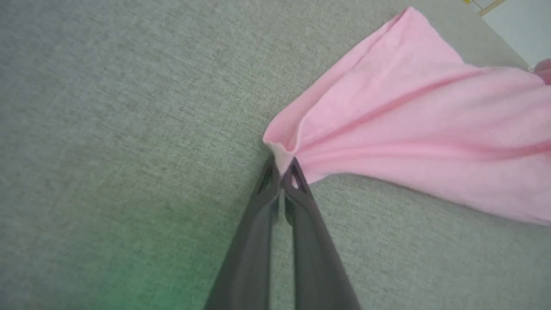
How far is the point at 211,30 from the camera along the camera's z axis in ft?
0.39

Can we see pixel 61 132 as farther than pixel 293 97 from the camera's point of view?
No

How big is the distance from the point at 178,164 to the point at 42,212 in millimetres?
54

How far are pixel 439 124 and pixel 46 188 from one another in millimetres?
230

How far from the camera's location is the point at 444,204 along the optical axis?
15.6 cm

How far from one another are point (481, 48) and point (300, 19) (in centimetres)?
20.0

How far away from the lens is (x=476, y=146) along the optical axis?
0.16m

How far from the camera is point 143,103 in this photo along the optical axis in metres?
0.10

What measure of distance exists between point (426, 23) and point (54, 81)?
0.824ft

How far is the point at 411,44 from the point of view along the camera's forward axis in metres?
0.16

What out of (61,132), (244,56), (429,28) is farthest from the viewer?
(429,28)

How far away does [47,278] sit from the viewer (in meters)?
0.07

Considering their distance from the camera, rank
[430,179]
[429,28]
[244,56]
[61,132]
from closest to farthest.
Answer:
1. [61,132]
2. [244,56]
3. [430,179]
4. [429,28]

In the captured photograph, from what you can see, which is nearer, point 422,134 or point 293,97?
point 293,97

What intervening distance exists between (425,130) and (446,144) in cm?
2.5

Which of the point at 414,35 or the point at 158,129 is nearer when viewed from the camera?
the point at 158,129

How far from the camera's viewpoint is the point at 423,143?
0.496 ft

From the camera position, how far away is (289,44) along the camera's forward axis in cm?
13.2

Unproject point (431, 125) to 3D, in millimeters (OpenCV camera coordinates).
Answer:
(117, -16, 152)

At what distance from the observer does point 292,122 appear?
11.8cm

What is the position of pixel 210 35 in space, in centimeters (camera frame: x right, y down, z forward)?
(-3.5, -6.2, 11.7)

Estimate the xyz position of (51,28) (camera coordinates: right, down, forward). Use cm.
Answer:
(-10.2, -5.5, 9.2)

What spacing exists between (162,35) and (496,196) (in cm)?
26.4
